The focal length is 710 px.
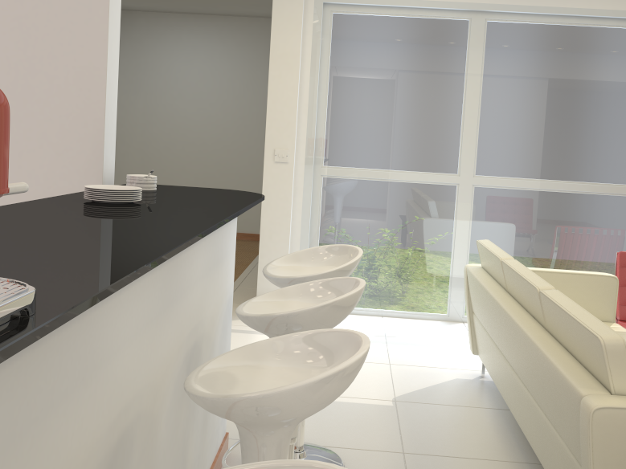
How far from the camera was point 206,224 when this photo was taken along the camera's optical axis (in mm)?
2175

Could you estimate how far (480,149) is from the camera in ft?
19.7

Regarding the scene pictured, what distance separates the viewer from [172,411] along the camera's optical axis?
227 centimetres

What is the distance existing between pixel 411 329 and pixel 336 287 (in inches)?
133

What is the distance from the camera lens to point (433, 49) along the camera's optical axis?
5928mm

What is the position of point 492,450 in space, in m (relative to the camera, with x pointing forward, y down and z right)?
(3.62, 1.08, 0.90)

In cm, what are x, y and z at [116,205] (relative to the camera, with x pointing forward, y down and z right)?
(254, -10, -70)

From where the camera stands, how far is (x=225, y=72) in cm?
1005

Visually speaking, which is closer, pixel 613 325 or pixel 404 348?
pixel 613 325

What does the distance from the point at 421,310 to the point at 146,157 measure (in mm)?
5549

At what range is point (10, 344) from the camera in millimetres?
897

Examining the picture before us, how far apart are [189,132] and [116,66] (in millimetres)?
6956

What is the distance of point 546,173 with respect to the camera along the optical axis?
19.7ft

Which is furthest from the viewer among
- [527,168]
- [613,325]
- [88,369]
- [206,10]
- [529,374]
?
[206,10]

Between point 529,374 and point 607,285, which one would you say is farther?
point 607,285

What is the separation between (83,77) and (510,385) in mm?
2526

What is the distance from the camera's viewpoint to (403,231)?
614 cm

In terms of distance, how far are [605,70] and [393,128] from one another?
1.83m

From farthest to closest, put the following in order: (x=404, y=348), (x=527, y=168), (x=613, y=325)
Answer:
1. (x=527, y=168)
2. (x=404, y=348)
3. (x=613, y=325)

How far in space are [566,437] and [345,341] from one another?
119 centimetres

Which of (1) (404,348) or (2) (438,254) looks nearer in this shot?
(1) (404,348)

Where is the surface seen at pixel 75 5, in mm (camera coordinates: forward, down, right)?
(3169, -1037, -1072)

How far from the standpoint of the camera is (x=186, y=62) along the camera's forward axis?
10063 mm
